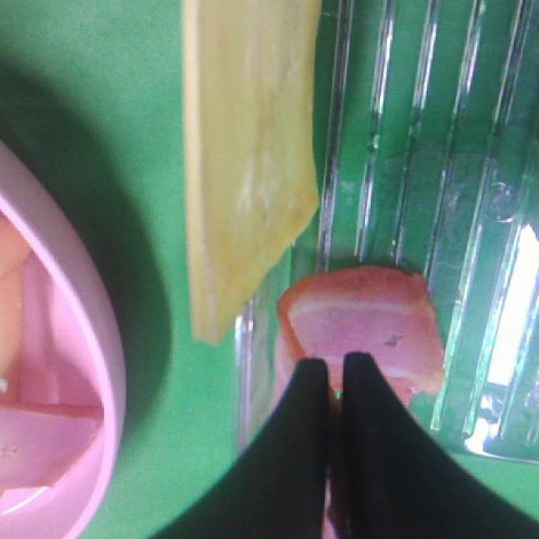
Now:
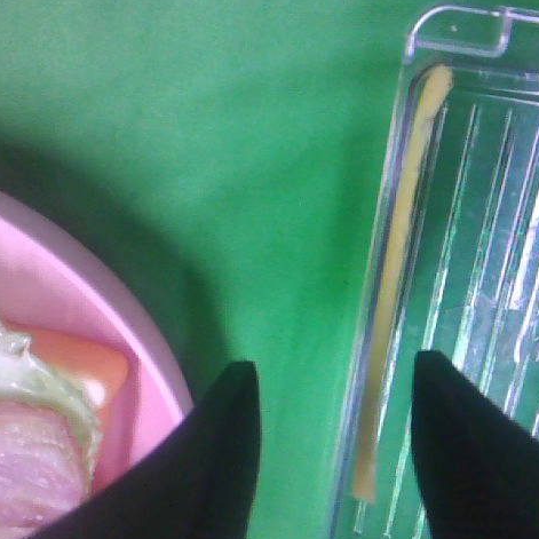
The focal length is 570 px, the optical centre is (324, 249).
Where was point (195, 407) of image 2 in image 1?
on the gripper
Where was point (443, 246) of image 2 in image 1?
[375, 79]
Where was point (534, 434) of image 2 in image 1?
[496, 302]
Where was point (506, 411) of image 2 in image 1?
[462, 279]
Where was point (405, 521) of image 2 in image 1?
hidden
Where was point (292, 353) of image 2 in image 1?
hidden
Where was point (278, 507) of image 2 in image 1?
[220, 390]
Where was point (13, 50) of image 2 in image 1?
out of view
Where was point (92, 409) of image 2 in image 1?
out of view
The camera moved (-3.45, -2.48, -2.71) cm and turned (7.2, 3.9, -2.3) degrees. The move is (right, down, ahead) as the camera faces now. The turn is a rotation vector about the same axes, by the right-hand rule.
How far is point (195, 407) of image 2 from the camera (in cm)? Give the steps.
In image 1: it moves with the camera, so can't triangulate
Depth ~ 9.6 cm
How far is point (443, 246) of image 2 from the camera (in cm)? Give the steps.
In image 1: (375, 79)
Lens distortion: small
Without the rotation = (375, 79) rotated by (-7.2, -3.9, 2.3) degrees = (340, 156)
Shift in x = 340 - 443 = -103 px
Pixels from centre = 340 - 324 = 16 px
Depth = (focal length * move right - pixels from centre * move ahead) / shift = (570 * (-3.45) - 16 * (-2.71)) / (-103) = (-1966.5 - (-43.36)) / (-103) = -1923.14 / (-103) = 18.7 cm
